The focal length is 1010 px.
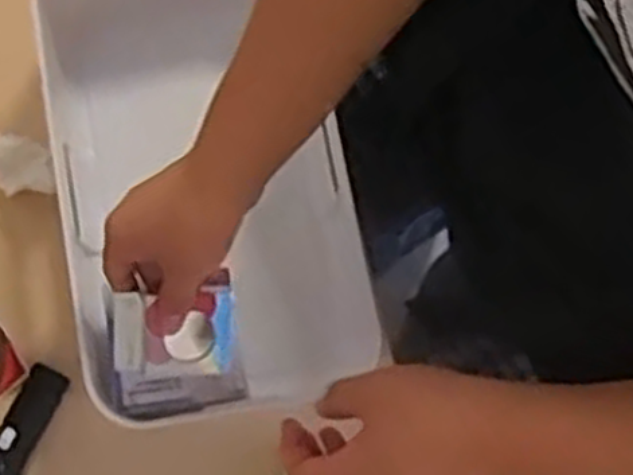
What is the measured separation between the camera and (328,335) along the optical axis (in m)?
0.670

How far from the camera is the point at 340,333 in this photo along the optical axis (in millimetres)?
669

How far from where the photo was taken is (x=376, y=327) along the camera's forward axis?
2.169ft

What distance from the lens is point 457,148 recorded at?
49.6cm

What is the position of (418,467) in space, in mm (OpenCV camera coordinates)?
(44, 102, 476)

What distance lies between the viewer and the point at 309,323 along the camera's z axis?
670 millimetres

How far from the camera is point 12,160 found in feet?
2.177

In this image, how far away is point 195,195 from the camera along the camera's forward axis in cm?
50.8

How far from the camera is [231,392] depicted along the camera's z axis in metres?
0.627

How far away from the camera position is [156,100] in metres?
0.688

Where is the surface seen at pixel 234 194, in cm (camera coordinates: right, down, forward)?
(-4.2, -2.2, 50.6)
